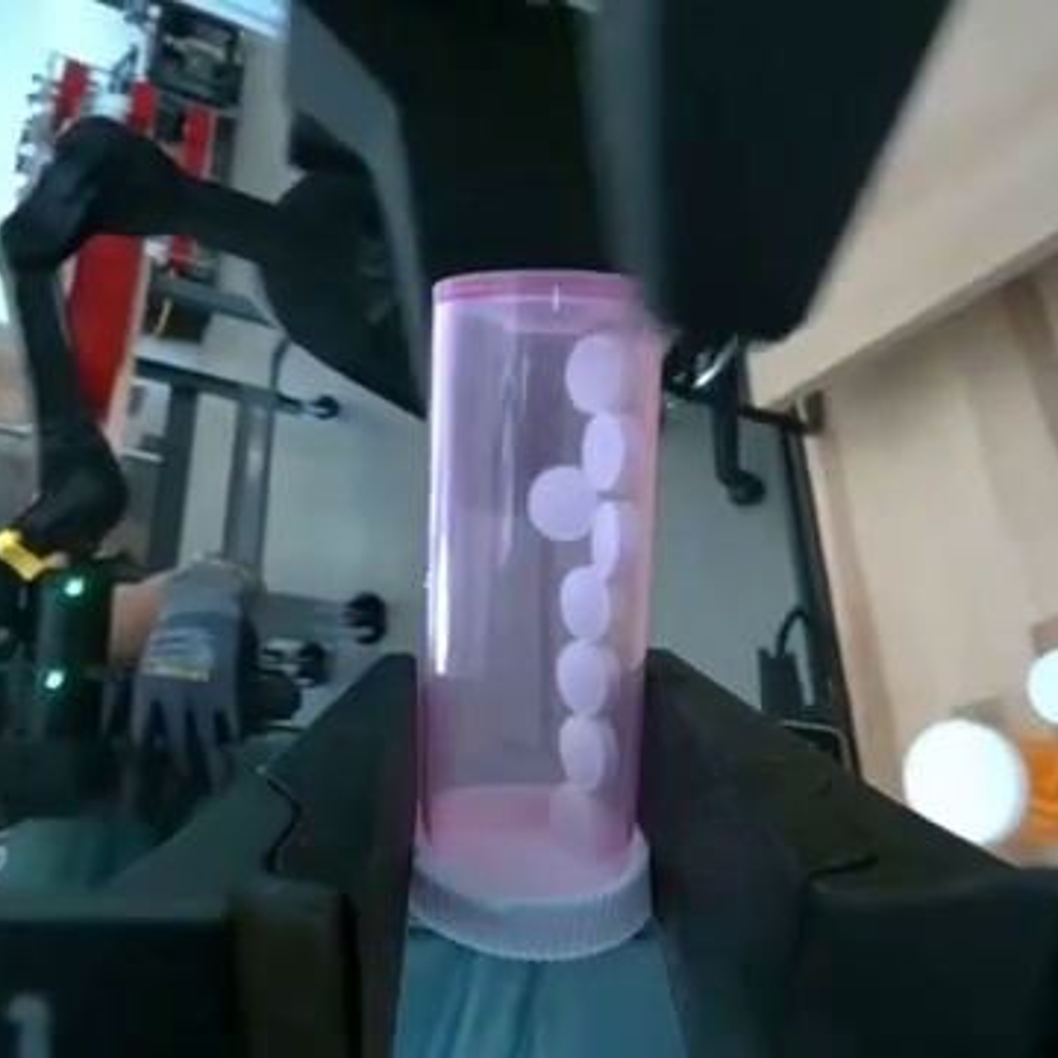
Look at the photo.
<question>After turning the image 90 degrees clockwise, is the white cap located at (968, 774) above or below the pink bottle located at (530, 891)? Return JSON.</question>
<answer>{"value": "below"}</answer>
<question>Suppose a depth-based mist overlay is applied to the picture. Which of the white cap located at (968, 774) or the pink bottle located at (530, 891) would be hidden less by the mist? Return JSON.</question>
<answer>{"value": "the pink bottle"}</answer>
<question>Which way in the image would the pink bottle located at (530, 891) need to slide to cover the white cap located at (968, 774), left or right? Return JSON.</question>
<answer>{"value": "right"}</answer>
